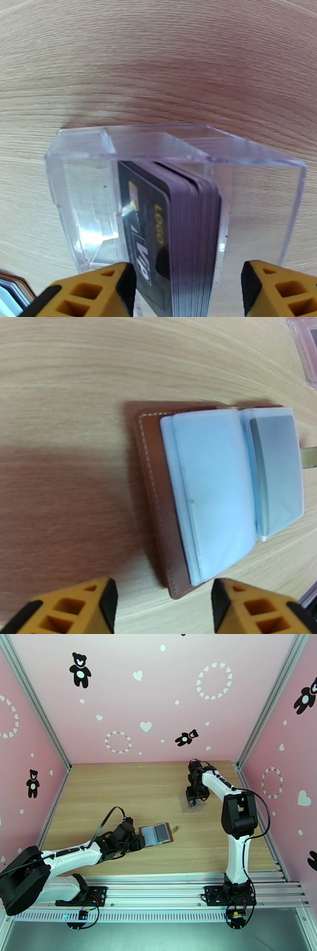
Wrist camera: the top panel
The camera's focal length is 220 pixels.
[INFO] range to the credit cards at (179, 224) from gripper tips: 34 millimeters
